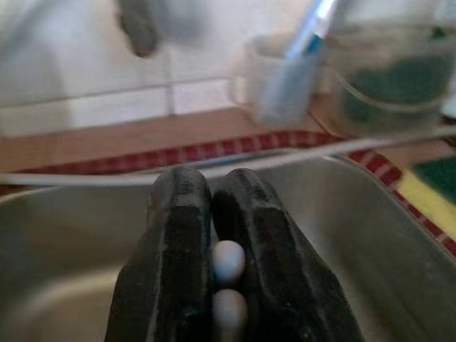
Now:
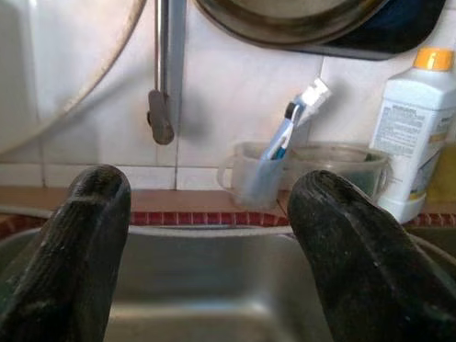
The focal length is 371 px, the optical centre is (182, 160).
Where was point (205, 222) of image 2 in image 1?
[219, 153]
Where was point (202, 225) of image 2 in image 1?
[217, 159]
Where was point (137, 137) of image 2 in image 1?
[109, 52]
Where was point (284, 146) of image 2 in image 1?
[319, 32]
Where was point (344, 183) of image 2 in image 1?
on the gripper
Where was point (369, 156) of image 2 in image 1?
[438, 32]
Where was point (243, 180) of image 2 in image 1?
[262, 90]
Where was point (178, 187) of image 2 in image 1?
[177, 111]
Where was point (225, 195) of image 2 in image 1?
[240, 113]
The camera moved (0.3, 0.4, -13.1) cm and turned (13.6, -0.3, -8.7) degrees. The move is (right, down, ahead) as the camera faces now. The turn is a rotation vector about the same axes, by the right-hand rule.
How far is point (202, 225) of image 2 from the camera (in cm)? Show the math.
Match in image 1: (217, 159)
Lens distortion: small
Corrected for the turn = (217, 159) rotated by (-13.6, 0.3, 8.7) degrees = (213, 254)
Shift in y = 254 - 225 = 29 px
Pixels from centre = 254 - 160 = 94 px
Depth = (focal length × move down - pixels from centre × move ahead) / shift = (371 × 0.4 - 94 × (-13.1)) / 29 = (148.4 - (-1231.4)) / 29 = 1379.8 / 29 = 47.6 cm
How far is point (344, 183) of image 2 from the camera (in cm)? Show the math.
Match in image 1: it moves with the camera, so can't triangulate
Estimated depth ≈ 9.3 cm
